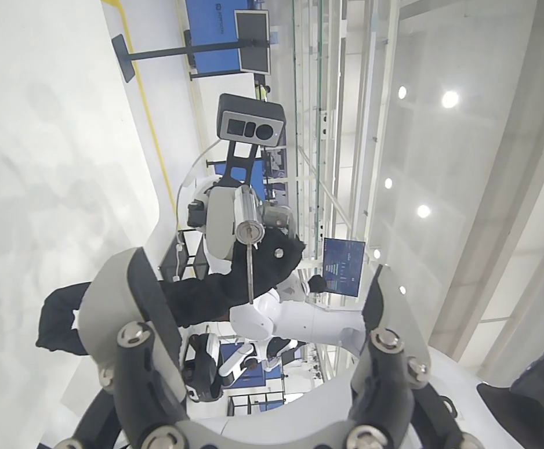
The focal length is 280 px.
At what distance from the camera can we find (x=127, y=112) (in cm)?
58.0

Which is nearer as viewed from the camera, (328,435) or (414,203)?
(328,435)

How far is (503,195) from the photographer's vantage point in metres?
3.35

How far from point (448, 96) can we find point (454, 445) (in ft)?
15.18

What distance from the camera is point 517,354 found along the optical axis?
3525mm

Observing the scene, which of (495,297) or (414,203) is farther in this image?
(414,203)

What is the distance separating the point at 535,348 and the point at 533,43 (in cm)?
359.7

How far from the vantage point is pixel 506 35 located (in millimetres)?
3015

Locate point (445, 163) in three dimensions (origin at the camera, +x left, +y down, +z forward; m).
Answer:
(-2.348, -0.823, 3.880)

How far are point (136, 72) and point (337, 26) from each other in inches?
132.81

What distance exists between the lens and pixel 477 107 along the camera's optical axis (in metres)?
3.40

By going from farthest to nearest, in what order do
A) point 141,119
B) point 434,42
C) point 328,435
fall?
1. point 434,42
2. point 141,119
3. point 328,435

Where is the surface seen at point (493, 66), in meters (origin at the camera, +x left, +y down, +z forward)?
(-2.463, -1.771, 3.191)

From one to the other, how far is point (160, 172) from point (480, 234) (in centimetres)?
397.6

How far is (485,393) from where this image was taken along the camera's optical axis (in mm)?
364

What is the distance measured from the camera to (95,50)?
1.591 feet

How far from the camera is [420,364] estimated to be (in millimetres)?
80

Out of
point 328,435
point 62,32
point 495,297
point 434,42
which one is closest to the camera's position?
point 328,435

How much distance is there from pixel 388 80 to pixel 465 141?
157.2 centimetres

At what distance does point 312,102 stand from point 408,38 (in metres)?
1.65

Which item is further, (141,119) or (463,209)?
(463,209)

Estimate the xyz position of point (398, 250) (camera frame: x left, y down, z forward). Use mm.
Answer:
(-2187, 443, 4799)

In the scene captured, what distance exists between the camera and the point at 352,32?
467.6 centimetres
